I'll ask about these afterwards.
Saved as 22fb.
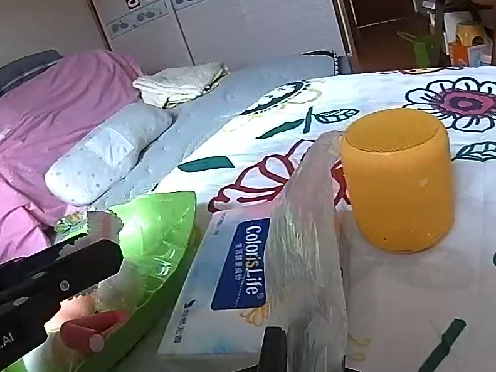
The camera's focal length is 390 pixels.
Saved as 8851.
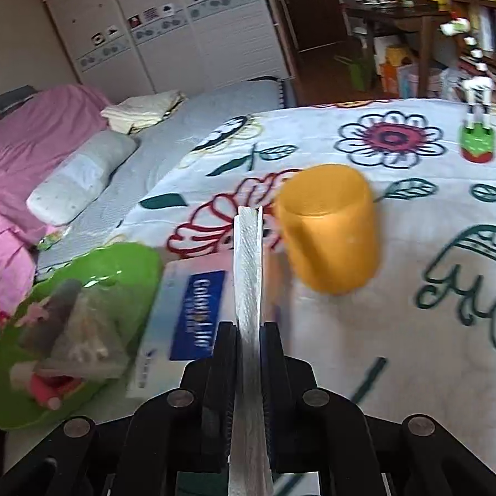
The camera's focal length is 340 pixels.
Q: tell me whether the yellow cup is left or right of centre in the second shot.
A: right
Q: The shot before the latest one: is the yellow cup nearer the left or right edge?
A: right
